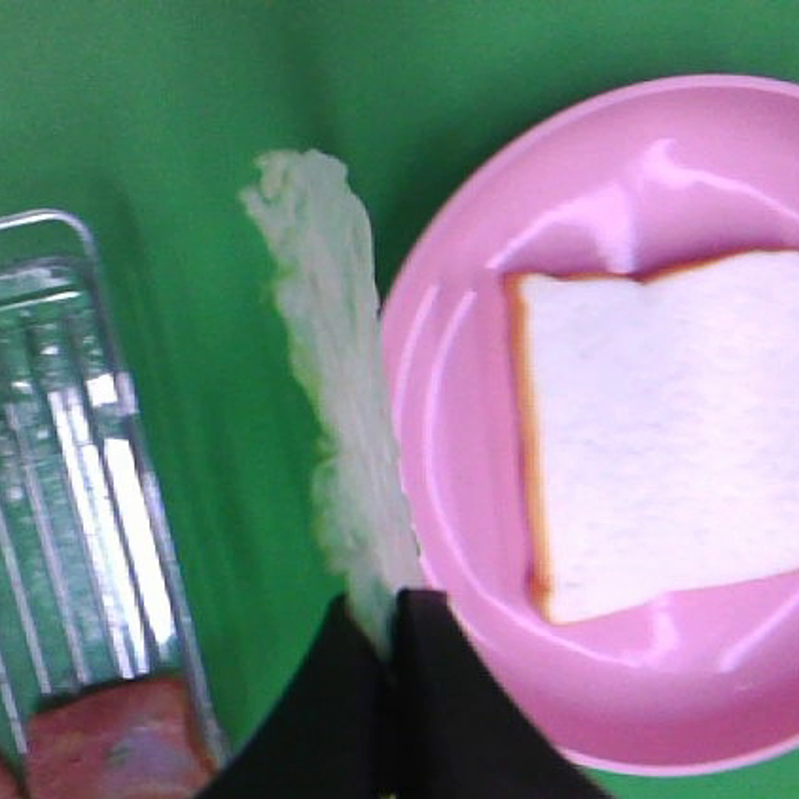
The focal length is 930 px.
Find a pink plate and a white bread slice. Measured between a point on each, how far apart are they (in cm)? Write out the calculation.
Pink plate: pixel (665, 171), depth ≈ 28.8 cm
White bread slice: pixel (729, 415), depth ≈ 28.1 cm
Gap in the image plane ≈ 7.7 cm
Depth gap = 28.8 - 28.1 = 0.7 cm
Total distance = sqrt(gap in the image plane^2 + depth gap^2) = sqrt(7.7^2 + 0.7^2) = 7.7 cm
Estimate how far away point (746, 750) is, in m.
0.293
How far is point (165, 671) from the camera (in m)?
0.290
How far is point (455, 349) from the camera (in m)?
0.288
